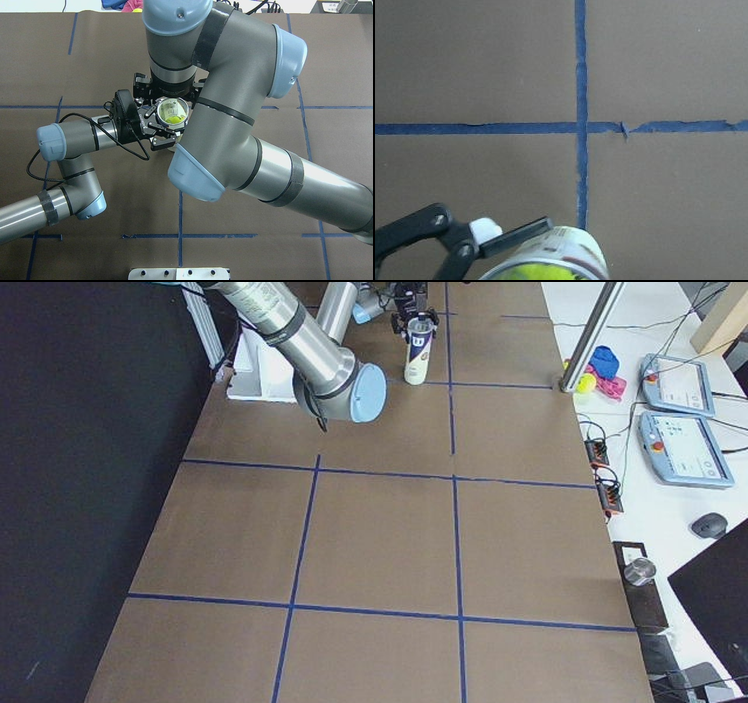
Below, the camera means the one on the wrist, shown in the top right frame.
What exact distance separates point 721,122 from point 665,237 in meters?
0.11

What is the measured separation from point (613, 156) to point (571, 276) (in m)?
0.19

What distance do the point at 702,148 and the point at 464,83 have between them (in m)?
0.22

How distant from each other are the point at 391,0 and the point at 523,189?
21.5cm

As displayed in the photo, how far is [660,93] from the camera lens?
0.41 meters

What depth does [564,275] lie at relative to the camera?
23.8cm

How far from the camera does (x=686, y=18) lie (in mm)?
419

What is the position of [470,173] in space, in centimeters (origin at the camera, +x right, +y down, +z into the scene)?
(-8.1, 3.0, 41.5)

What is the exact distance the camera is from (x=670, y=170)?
40.8cm

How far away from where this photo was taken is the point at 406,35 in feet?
1.41

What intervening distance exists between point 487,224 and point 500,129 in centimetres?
19.9

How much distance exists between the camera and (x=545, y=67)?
1.381ft

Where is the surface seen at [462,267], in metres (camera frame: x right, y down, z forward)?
(-0.045, 0.058, 0.215)

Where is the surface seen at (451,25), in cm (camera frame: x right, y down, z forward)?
(-10.1, -10.5, 42.8)

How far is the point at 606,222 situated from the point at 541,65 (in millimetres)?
150

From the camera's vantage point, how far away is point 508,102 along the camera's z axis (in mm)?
420

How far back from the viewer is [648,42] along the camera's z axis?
41.8 centimetres

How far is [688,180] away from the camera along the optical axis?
40.6 centimetres
